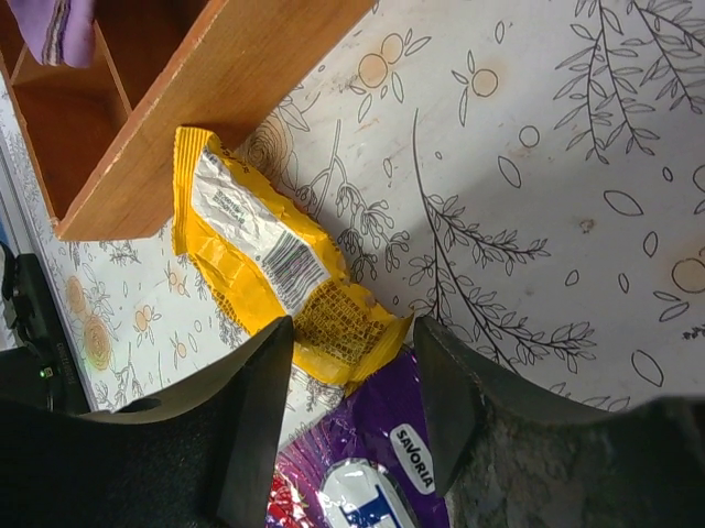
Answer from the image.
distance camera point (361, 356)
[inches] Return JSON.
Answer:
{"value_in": 5.8}
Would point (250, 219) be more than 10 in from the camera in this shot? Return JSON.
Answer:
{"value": false}
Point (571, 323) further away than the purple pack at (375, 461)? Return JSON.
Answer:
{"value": false}
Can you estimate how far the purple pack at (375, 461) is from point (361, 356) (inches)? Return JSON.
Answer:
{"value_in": 1.5}
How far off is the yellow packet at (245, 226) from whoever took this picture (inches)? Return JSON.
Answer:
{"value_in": 6.5}
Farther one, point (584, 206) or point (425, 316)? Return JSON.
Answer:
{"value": "point (425, 316)"}
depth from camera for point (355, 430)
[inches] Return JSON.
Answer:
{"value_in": 6.1}
